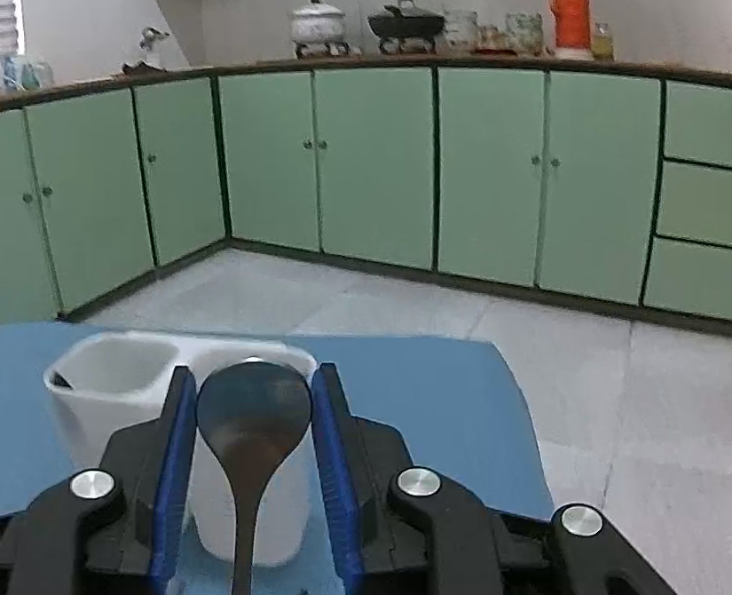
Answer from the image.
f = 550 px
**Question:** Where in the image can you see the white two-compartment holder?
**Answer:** 112,409

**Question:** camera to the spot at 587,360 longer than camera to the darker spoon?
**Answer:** Yes.

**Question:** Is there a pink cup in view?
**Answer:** No.

